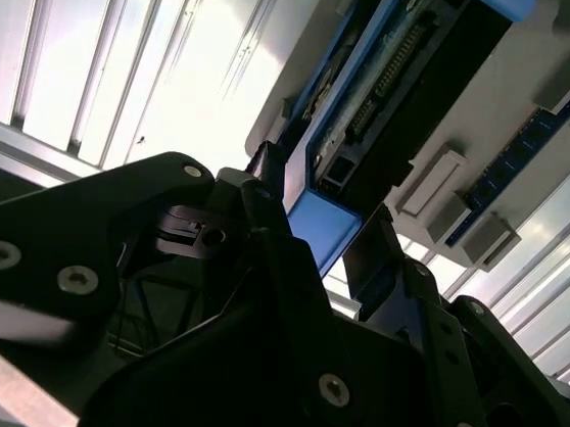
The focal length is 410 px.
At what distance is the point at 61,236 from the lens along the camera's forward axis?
0.069m

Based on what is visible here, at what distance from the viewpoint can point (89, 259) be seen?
0.067 metres

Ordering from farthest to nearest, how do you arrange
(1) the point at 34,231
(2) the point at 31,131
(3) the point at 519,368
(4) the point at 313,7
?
(2) the point at 31,131 > (4) the point at 313,7 > (3) the point at 519,368 > (1) the point at 34,231

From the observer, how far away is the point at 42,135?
289mm

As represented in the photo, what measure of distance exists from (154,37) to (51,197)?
0.696ft

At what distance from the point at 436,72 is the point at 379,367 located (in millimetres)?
78

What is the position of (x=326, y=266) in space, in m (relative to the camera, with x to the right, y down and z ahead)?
(0.013, 0.017, 0.131)

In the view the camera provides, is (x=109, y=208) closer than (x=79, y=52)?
Yes

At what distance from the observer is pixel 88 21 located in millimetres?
252

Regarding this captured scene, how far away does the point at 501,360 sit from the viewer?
9.9 cm

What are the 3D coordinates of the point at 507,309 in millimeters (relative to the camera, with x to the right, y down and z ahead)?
(197, 85, 353)

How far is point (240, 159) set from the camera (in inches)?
11.55

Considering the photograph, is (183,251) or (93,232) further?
(183,251)

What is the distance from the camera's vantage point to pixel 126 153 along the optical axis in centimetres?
29.5

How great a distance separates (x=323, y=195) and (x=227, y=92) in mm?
171

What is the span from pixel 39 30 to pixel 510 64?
0.295 m

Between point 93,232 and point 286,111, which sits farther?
point 286,111

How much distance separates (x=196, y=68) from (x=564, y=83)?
227mm

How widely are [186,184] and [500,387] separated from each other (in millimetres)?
89

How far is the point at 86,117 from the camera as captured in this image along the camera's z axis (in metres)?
0.283

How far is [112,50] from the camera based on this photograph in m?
0.260

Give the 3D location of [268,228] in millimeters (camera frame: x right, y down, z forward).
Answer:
(-4, 4, 96)

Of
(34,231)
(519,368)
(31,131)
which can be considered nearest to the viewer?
(34,231)
